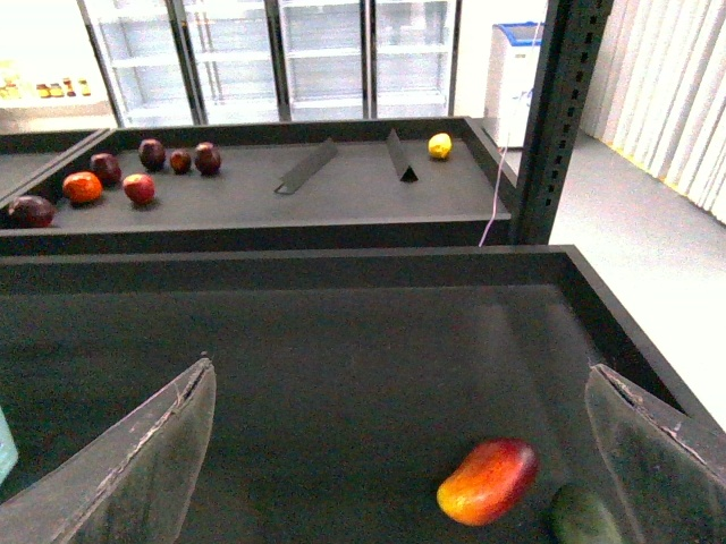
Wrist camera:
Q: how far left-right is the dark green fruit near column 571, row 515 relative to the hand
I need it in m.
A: right: 0.190
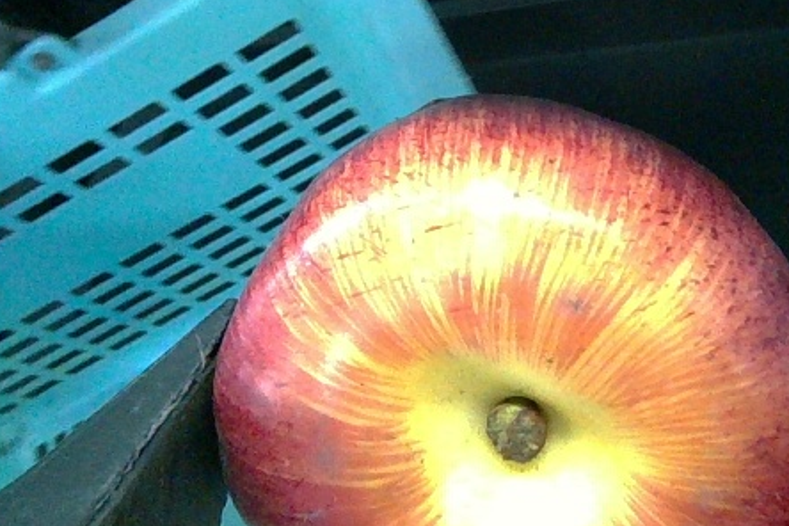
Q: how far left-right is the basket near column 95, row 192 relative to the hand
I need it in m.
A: left: 0.162
